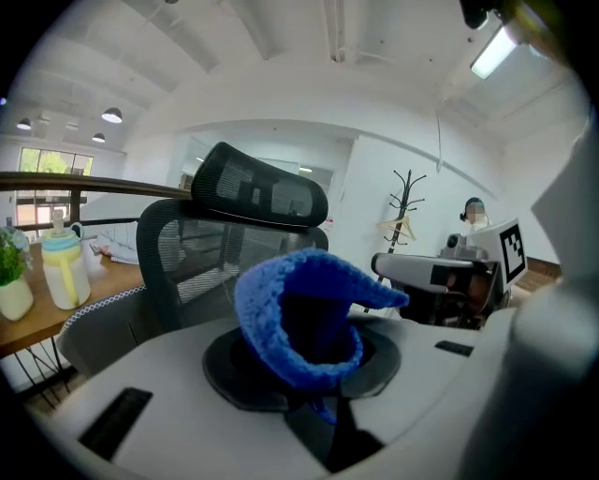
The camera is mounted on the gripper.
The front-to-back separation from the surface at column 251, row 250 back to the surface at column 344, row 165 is 2.8 m.
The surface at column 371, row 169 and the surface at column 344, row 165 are 2.1 m apart.
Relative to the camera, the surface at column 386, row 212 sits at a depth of 1.4 m.
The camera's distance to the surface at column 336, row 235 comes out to 1.5 m.
